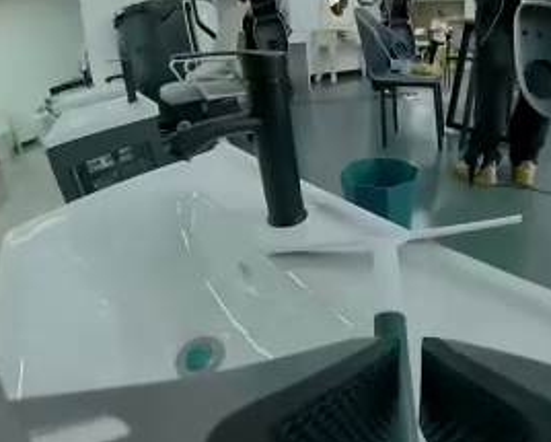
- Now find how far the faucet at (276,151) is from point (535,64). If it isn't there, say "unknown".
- 1145 mm.
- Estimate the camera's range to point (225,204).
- 422 mm.
